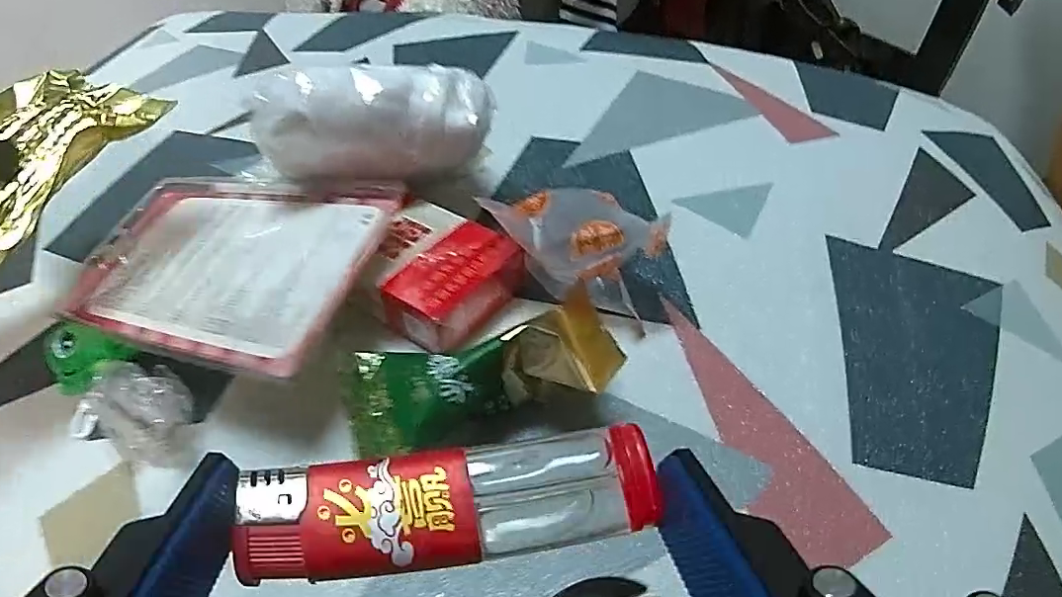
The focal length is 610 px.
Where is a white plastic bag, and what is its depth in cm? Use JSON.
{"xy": [372, 120], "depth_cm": 25.6}
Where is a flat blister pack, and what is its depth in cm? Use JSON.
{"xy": [242, 271], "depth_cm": 24.6}
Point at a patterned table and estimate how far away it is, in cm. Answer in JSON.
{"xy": [944, 362], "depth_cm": 20.8}
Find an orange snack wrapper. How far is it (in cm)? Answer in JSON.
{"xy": [579, 243], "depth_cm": 22.9}
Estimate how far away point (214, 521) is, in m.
0.09
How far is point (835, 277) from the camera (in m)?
0.25
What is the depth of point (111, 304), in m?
0.25
